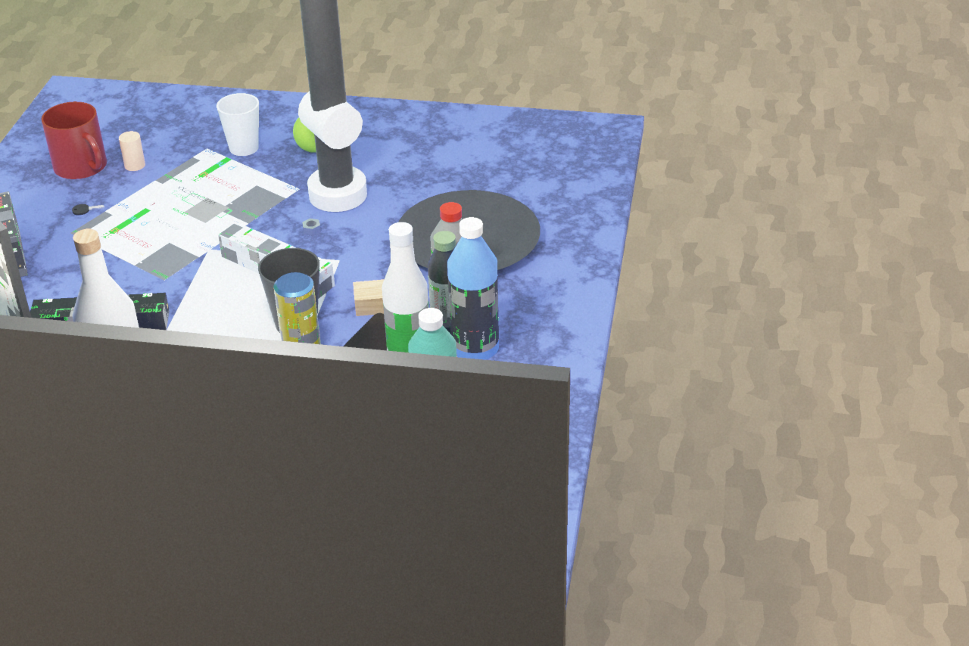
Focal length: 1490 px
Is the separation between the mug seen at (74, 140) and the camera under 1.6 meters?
No.
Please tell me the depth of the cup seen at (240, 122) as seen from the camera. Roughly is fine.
Approx. 2.4 meters.
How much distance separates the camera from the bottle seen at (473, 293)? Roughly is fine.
Approx. 2.0 meters.
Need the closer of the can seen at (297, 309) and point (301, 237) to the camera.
The can seen at (297, 309).
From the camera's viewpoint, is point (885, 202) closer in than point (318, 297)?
No.
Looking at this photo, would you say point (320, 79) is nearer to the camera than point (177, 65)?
Yes.
